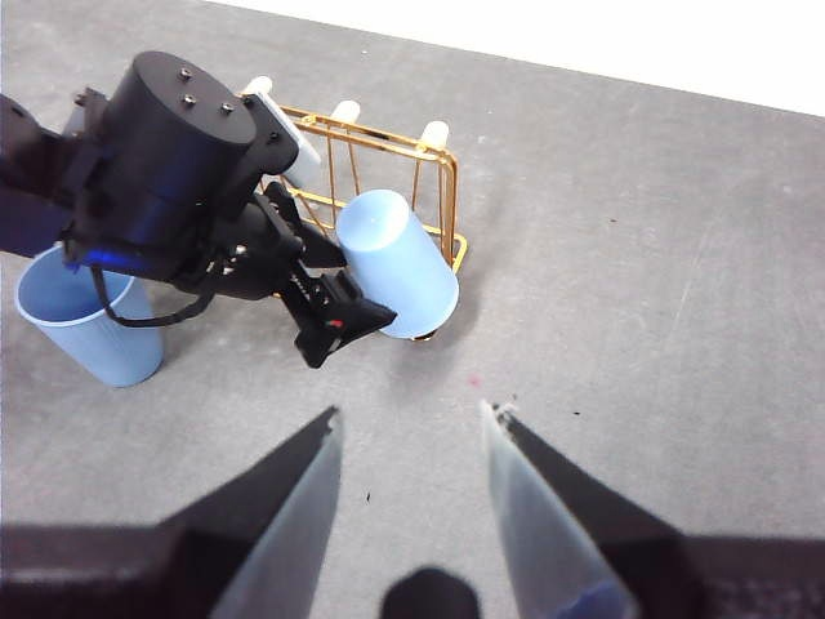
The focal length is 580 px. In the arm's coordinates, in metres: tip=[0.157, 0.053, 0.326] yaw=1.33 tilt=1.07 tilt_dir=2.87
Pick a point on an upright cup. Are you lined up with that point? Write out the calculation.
Upright cup: at (85, 324)
Where the gripper would land, going straight down: below the image
Offset right in the image ≈ -0.218 m
Offset up in the image ≈ 0.181 m
Image right, in the arm's axes = (cos(yaw), sin(yaw)) = (cos(1.33), sin(1.33)) = (0.238, 0.971)
Image up, in the arm's axes = (-sin(yaw), cos(yaw)) = (-0.971, 0.238)
Move = offset right × image right + offset up × image up = -0.218 × (0.238, 0.971) + 0.181 × (-0.971, 0.238) = (-0.228, -0.169) m
Goal = tip + move = (0.157, 0.053) + (-0.228, -0.169) = (-0.071, -0.116) m
Distance to move = √((-0.228)² + (-0.169)²) = 0.284 m
Lined up (within 0.02 m)? 0.284 ≥ 0.02, so no
